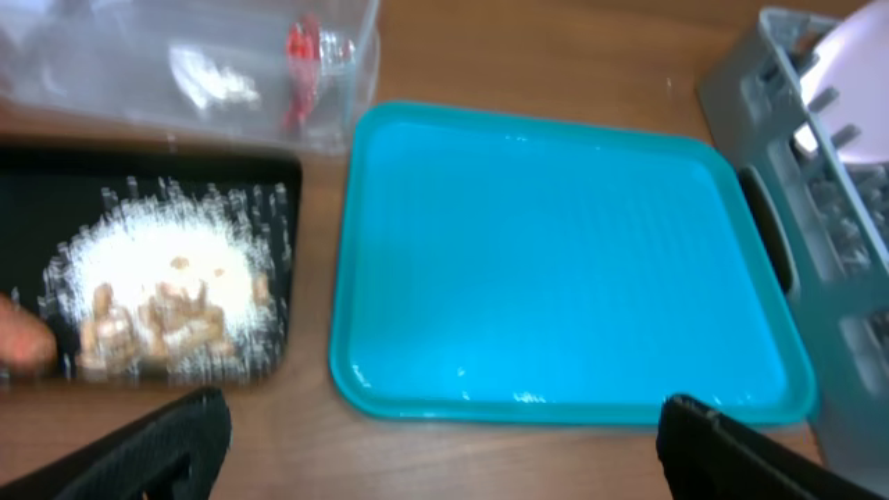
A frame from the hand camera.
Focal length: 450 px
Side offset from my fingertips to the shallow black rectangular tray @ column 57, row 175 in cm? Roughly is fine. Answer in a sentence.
The lateral move that lines the hand up with the shallow black rectangular tray @ column 57, row 175 is 32 cm to the left.
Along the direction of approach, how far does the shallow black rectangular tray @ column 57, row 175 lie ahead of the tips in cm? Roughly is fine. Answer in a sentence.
Along the tool axis, the shallow black rectangular tray @ column 57, row 175 sits beyond the tool tip by 29 cm.
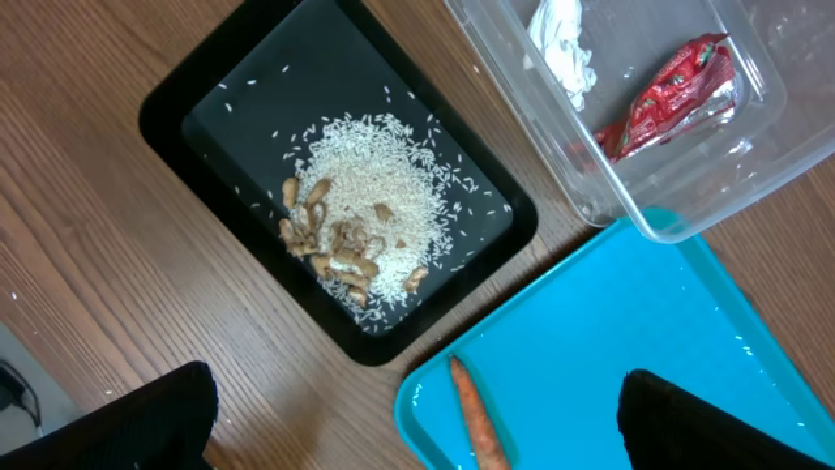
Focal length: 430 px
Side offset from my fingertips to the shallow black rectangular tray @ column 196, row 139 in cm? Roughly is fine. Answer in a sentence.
The lateral move that lines the hand up with the shallow black rectangular tray @ column 196, row 139 is 18 cm to the left.
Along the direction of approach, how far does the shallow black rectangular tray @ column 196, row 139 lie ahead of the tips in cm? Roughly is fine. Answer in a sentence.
Along the tool axis, the shallow black rectangular tray @ column 196, row 139 sits beyond the tool tip by 28 cm.
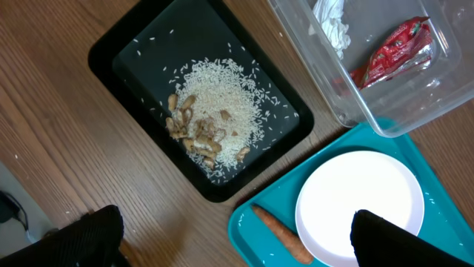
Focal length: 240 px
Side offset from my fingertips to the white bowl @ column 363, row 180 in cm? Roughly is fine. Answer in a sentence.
The lateral move that lines the hand up with the white bowl @ column 363, row 180 is 19 cm to the right.
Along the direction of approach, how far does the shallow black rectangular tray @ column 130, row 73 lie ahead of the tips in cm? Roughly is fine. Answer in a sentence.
Along the tool axis, the shallow black rectangular tray @ column 130, row 73 sits beyond the tool tip by 28 cm.
